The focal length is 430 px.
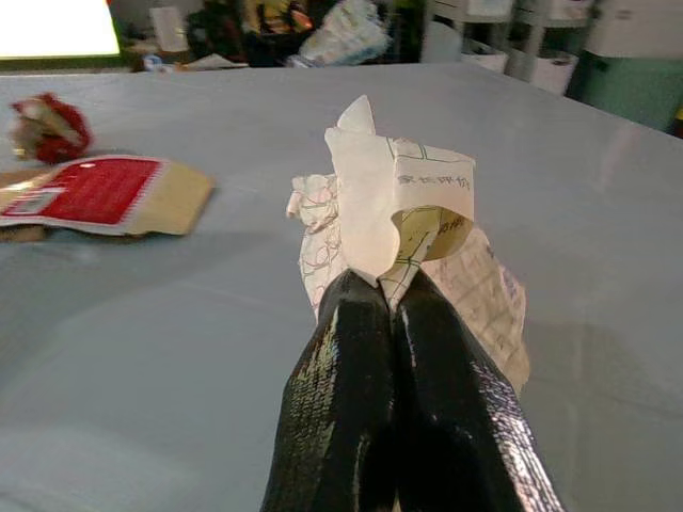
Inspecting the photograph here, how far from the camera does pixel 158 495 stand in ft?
0.466

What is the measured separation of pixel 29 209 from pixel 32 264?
4.7 centimetres

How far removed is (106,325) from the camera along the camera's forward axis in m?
0.200

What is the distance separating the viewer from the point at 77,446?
155 mm

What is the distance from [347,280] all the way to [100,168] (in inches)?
11.13

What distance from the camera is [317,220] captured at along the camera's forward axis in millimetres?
128

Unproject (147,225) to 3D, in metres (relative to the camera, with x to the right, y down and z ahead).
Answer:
(-0.116, -0.014, 0.261)

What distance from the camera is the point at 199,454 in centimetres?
15.4

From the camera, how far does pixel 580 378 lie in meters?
0.195

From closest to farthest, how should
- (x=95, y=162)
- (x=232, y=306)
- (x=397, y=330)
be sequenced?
(x=397, y=330) < (x=232, y=306) < (x=95, y=162)

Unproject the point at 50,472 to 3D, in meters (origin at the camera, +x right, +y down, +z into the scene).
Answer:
(-0.098, 0.075, 0.147)

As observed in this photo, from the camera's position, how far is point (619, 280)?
10.16 inches

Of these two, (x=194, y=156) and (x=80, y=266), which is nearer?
(x=80, y=266)

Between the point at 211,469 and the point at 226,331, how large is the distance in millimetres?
66

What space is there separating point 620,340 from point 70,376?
0.253 m

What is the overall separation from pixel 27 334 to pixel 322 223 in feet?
0.503

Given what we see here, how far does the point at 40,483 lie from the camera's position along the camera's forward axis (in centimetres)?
14.4

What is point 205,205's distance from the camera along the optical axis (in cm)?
30.2

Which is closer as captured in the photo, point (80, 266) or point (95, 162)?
point (80, 266)

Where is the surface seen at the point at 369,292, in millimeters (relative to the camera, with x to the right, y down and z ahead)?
(5, 7, 75)

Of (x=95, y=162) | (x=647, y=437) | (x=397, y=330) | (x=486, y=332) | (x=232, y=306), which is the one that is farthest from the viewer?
(x=95, y=162)

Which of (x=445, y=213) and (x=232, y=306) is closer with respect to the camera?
(x=445, y=213)

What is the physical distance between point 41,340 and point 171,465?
0.088m
